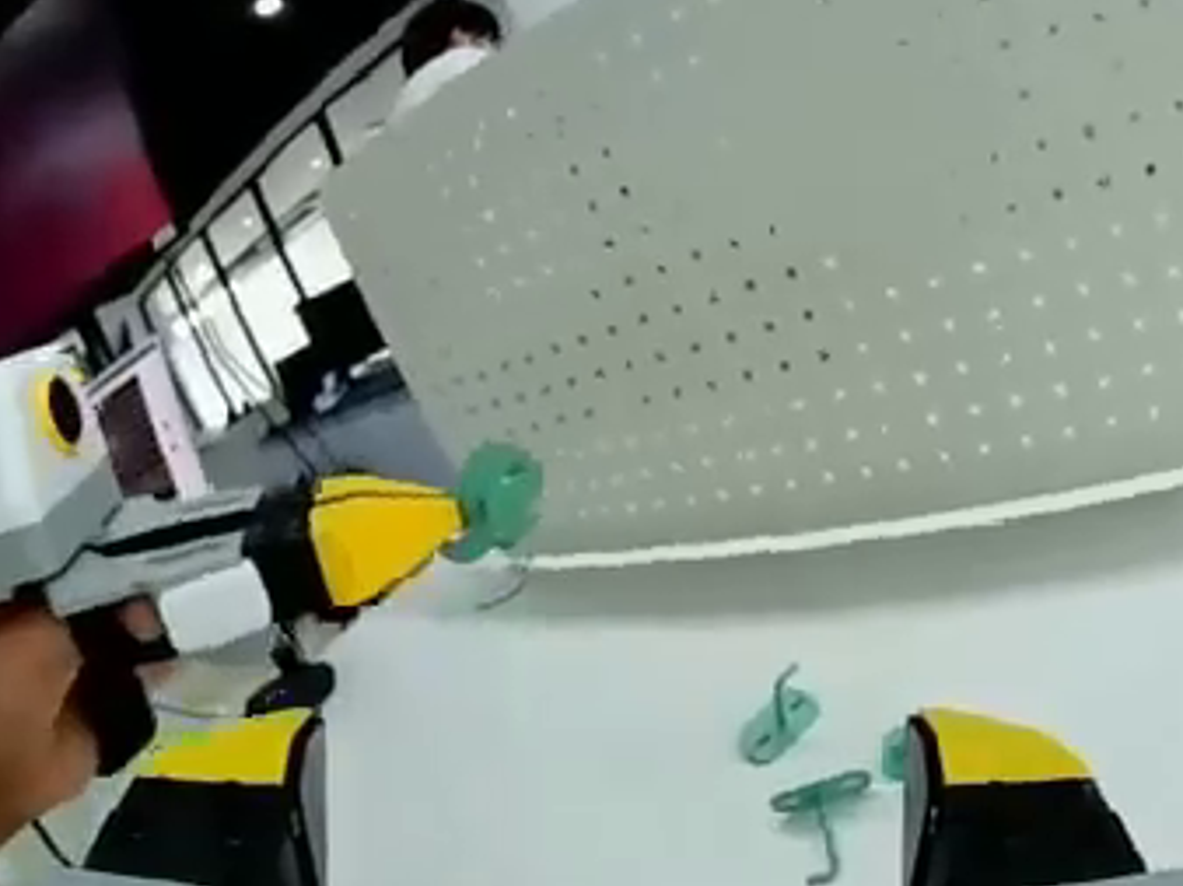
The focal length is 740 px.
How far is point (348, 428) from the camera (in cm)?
249.8
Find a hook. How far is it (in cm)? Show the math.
Location: (495, 495)
Edge pixels: (493, 551), (505, 443)
Size in pixels = √((505 − 493)² + (551 − 443)²) = 109 px
True size ≈ 3.6 cm
Distance from the camera = focal length × true size / size in pixels = 740 × 3.6 / 109 = 24.4 cm
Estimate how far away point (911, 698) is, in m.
0.305
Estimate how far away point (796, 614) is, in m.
0.412
